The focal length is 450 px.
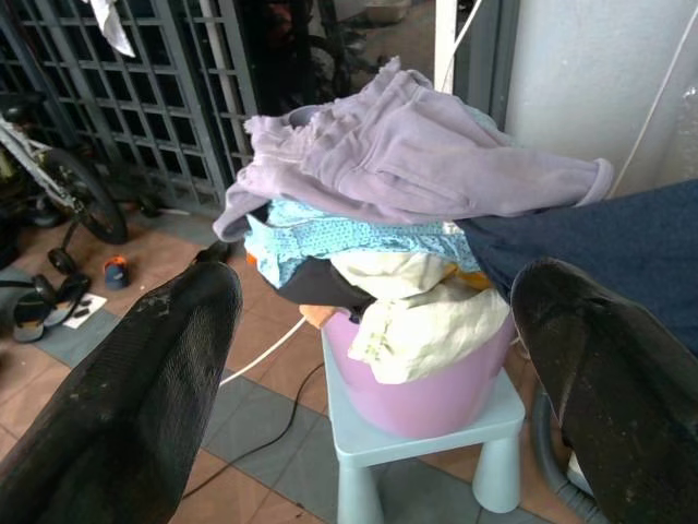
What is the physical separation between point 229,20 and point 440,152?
102.3cm

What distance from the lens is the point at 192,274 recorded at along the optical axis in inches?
3.38

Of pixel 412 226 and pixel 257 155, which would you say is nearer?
pixel 412 226

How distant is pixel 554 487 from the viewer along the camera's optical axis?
0.836 meters

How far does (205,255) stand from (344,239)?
1.071 meters

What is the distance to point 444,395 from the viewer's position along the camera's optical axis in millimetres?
555

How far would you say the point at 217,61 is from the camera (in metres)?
1.259

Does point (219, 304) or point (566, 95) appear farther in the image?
point (566, 95)

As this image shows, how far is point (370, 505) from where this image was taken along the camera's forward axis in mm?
781

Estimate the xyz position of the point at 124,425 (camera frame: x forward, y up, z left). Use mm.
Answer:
(56, -21, 30)

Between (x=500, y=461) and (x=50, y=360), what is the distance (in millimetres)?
1155

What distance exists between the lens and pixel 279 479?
90.5 centimetres

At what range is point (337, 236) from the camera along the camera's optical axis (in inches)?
16.50

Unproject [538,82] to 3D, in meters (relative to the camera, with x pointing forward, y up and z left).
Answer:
(0.914, 0.376, -0.386)

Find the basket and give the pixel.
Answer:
(423, 407)

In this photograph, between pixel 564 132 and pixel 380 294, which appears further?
pixel 564 132

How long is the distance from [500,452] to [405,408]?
0.899 ft

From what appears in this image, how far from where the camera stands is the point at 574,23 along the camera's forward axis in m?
0.831
